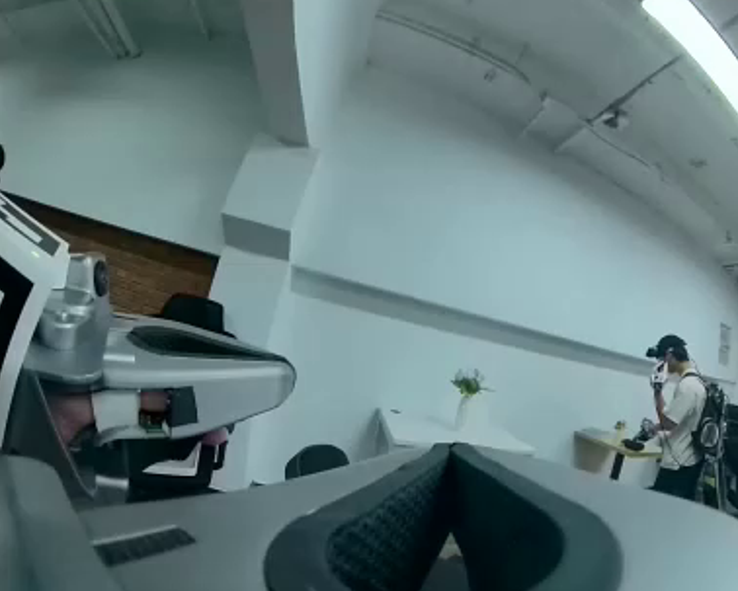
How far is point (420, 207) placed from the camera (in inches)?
70.74

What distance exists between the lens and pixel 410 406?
1801 millimetres

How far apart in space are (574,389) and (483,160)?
1881mm

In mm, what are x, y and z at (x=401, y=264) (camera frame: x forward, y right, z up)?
(1789, 192, 191)

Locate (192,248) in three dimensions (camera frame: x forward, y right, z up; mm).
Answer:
(1714, -1061, 271)

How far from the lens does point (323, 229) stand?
5.793 ft

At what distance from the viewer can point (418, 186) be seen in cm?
179.9

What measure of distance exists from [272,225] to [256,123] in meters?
0.814

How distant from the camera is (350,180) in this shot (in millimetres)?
1779

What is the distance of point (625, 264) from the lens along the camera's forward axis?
186.0 cm

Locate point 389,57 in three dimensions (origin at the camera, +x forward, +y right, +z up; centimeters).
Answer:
(172.2, 5.6, 163.5)

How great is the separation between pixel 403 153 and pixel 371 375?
1432 mm

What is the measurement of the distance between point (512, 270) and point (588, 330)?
0.834 m

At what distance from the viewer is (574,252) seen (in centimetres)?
184.4

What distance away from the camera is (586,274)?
6.044 feet

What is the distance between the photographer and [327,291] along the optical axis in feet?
5.981

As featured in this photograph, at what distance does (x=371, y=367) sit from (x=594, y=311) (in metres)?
1.742

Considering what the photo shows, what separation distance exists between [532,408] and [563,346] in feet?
1.757
